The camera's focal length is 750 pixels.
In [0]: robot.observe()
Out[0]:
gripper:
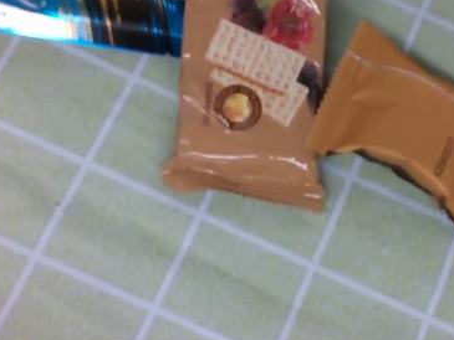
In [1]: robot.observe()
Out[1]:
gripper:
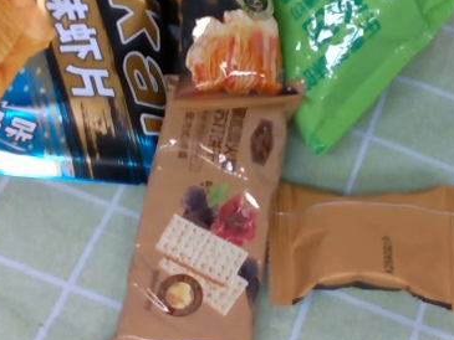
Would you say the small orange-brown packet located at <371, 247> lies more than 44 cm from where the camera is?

no

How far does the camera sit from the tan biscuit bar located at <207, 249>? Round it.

roughly 30 cm

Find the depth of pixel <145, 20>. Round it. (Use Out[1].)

roughly 34 cm

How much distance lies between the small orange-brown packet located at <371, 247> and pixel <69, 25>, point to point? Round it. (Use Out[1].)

roughly 16 cm

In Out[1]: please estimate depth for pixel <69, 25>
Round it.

roughly 33 cm

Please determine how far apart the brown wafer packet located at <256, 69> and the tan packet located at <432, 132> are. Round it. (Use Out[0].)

roughly 7 cm

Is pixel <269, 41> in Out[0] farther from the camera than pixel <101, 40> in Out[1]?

no

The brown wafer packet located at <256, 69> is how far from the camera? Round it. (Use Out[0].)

roughly 28 cm

